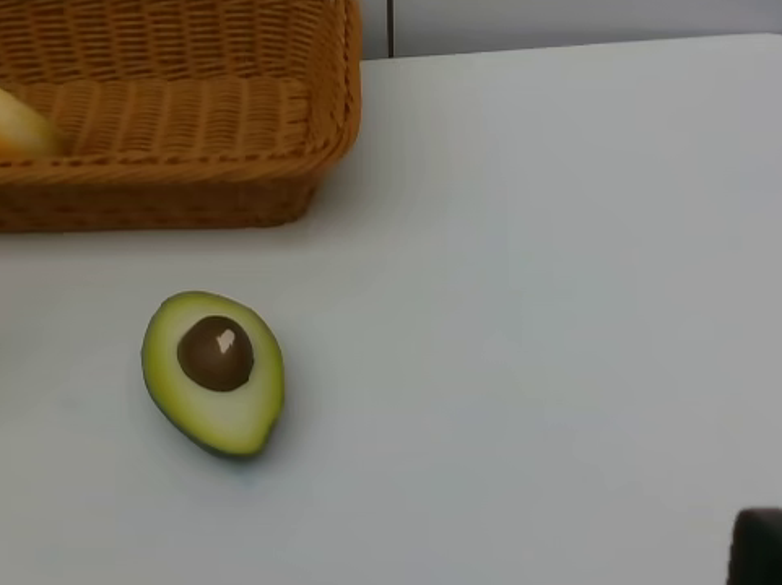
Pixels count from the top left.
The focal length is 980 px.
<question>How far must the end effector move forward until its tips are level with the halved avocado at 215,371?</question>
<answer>About 30.0 cm.</answer>
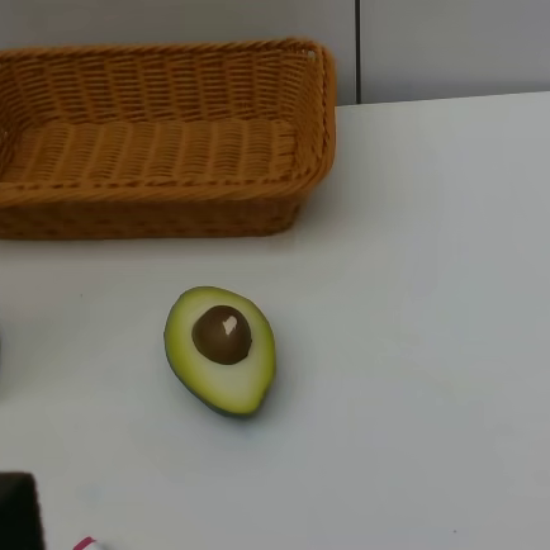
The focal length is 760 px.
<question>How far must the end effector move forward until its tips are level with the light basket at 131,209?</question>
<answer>About 41.9 cm.</answer>
